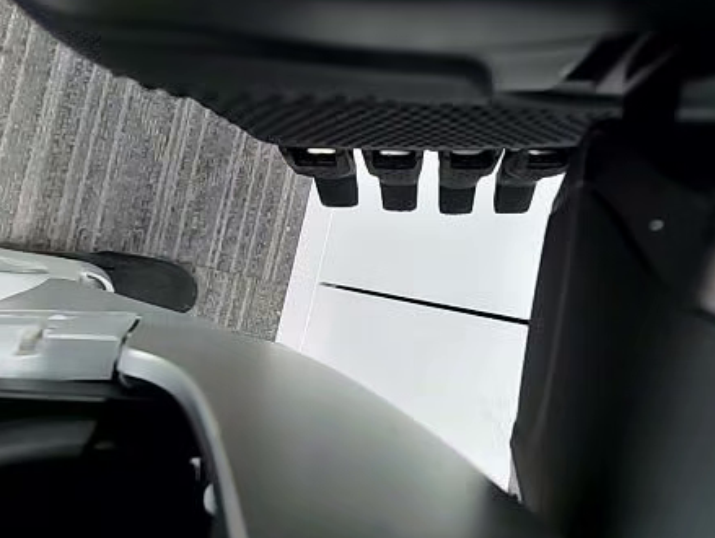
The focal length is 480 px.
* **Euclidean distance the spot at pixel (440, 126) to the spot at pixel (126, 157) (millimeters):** 563
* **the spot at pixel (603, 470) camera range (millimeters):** 51
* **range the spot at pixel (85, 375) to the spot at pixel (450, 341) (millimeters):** 292
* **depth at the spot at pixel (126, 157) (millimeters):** 573
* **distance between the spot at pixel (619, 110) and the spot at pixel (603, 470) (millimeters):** 44
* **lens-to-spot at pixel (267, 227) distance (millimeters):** 641
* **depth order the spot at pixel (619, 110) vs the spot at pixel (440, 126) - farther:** spot at pixel (440, 126)
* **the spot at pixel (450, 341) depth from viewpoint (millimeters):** 354
